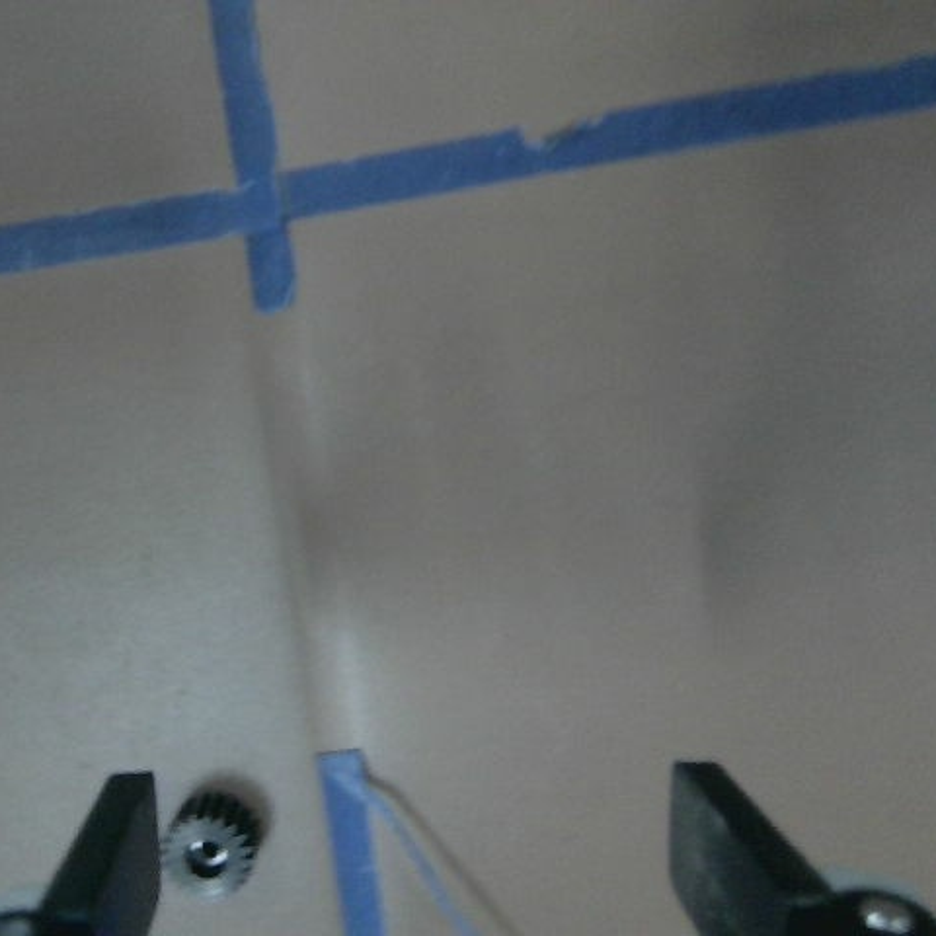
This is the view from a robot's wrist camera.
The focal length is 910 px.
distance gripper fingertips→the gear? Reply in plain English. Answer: Distance from the fingertips to the gear: 75 mm.
